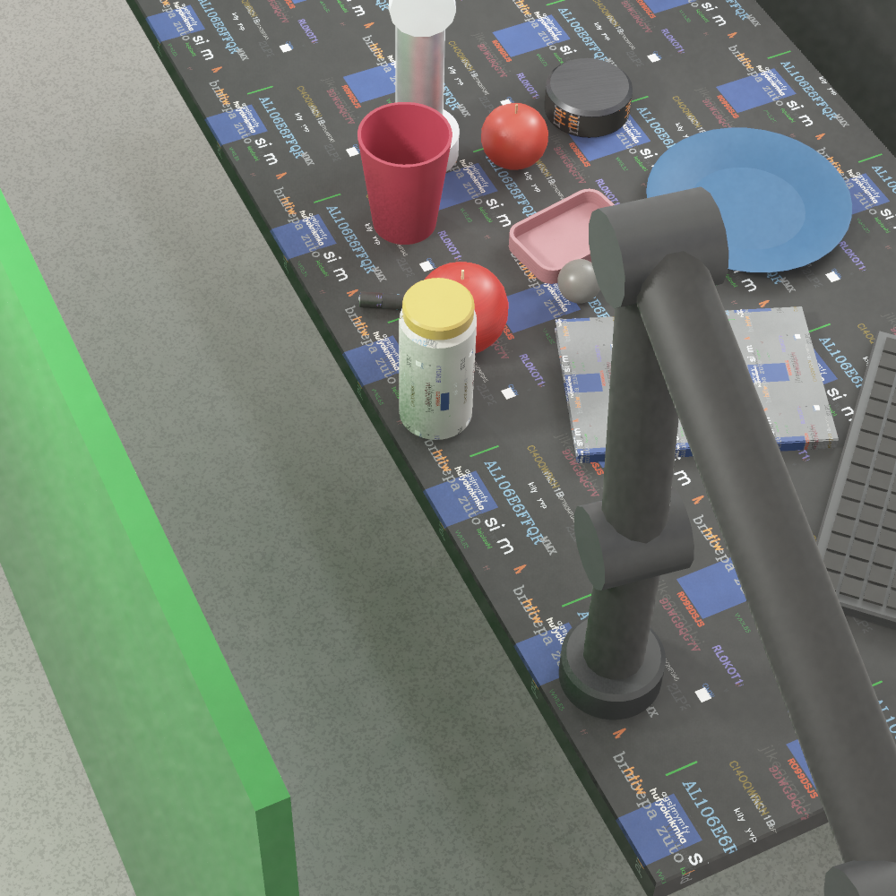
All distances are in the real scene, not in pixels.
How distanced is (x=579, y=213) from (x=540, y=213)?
43 mm

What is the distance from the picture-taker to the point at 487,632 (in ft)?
7.919

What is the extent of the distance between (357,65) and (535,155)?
0.777ft

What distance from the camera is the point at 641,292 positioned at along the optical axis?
1134 millimetres

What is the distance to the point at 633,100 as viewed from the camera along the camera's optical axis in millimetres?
1907

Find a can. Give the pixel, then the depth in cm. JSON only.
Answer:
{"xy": [588, 98], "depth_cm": 185.6}

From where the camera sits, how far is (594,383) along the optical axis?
1.663m

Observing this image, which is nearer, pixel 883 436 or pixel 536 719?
pixel 883 436

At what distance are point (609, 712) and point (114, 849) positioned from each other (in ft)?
3.128

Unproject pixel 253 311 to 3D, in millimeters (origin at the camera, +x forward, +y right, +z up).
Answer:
(2741, -279, 196)

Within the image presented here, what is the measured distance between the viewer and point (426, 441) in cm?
163.4

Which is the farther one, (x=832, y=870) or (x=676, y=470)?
(x=676, y=470)

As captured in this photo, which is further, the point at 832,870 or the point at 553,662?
the point at 553,662

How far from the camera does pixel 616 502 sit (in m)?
1.294

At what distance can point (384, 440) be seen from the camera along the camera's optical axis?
5.447ft

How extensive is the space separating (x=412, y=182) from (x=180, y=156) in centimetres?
130.8

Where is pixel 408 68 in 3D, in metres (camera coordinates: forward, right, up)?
(1.743, -0.036, 0.345)

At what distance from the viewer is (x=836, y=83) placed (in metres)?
2.215

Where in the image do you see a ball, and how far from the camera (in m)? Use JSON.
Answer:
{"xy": [578, 281], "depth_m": 1.706}
